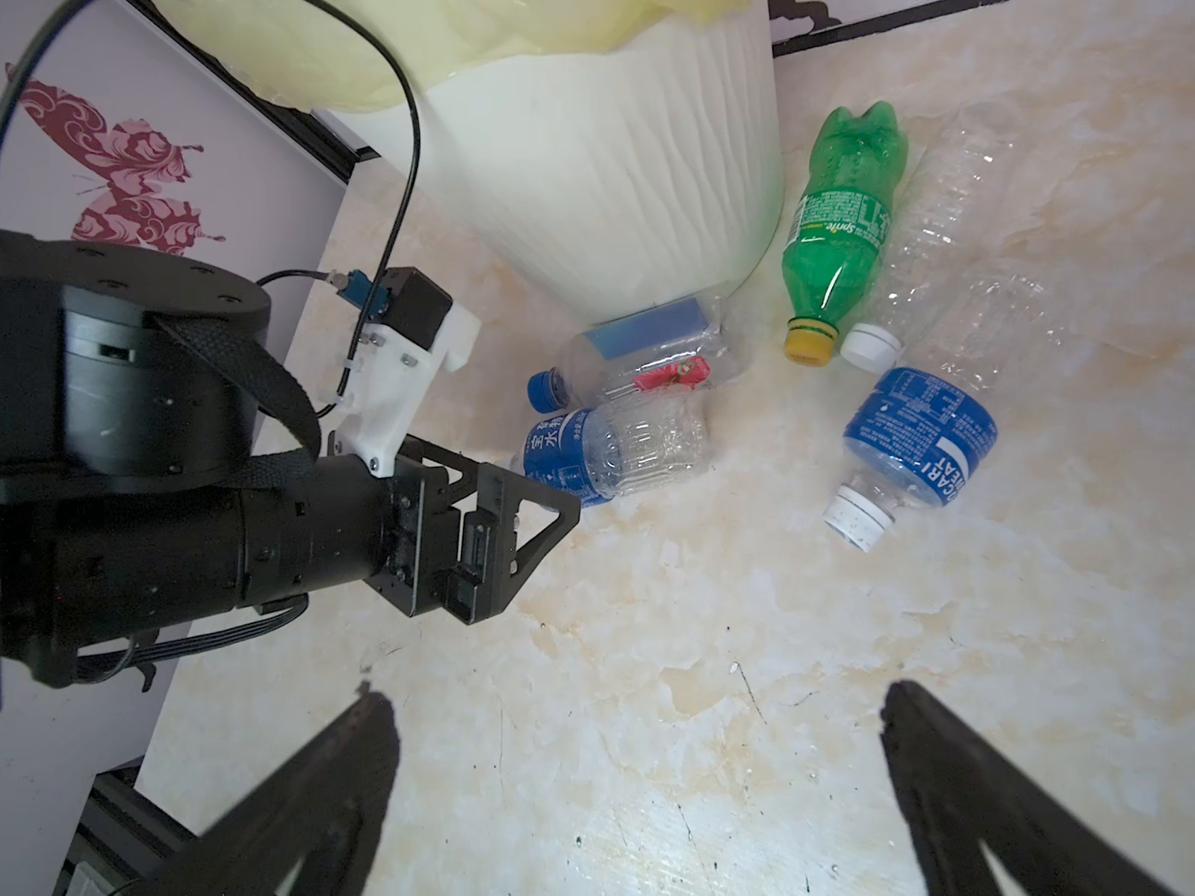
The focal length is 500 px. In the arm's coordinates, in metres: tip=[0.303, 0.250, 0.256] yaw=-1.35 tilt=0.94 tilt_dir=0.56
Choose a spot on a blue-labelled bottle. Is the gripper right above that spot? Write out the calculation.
Blue-labelled bottle: at (921, 437)
Where the gripper would land: (803, 667)
Gap right in the picture ≈ 0.078 m
Gap up in the picture ≈ 0.101 m
Picture right, in the arm's axes = (cos(yaw), sin(yaw)) = (cos(-1.35), sin(-1.35)) = (0.219, -0.976)
Picture up, in the arm's axes = (-sin(yaw), cos(yaw)) = (0.976, 0.219)
Move = gap right * picture right + gap up * picture up = 0.078 * (0.219, -0.976) + 0.101 * (0.976, 0.219) = (0.116, -0.054) m
Target = tip + move = (0.303, 0.250) + (0.116, -0.054) = (0.419, 0.196) m
Length of the move = sqrt(0.116^2 + (-0.054)^2) = 0.128 m
Lined up (within 0.02 m)? 0.128 >= 0.02, so no
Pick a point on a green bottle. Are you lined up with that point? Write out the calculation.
Green bottle: at (861, 147)
Where the gripper would land: (803, 667)
Gap right in the picture ≈ 0.081 m
Gap up in the picture ≈ 0.285 m
Picture right, in the arm's axes = (cos(yaw), sin(yaw)) = (cos(-1.35), sin(-1.35)) = (0.219, -0.976)
Picture up, in the arm's axes = (-sin(yaw), cos(yaw)) = (0.976, 0.219)
Move = gap right * picture right + gap up * picture up = 0.081 * (0.219, -0.976) + 0.285 * (0.976, 0.219) = (0.296, -0.017) m
Target = tip + move = (0.303, 0.250) + (0.296, -0.017) = (0.599, 0.233) m
Length of the move = sqrt(0.296^2 + (-0.017)^2) = 0.296 m
Lined up (within 0.02 m)? 0.296 >= 0.02, so no
